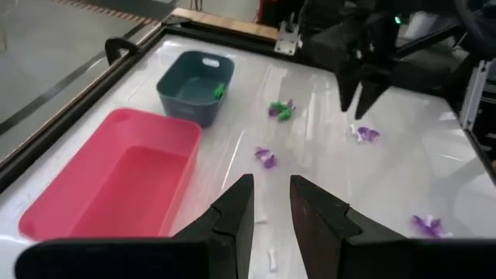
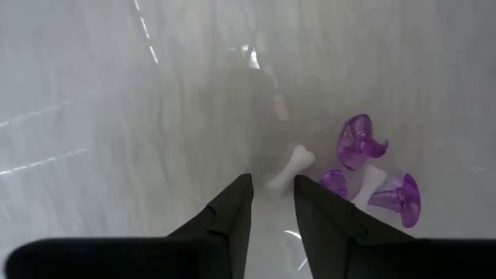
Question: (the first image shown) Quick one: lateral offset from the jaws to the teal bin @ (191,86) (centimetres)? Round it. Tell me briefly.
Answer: For the teal bin @ (191,86): 13 centimetres left.

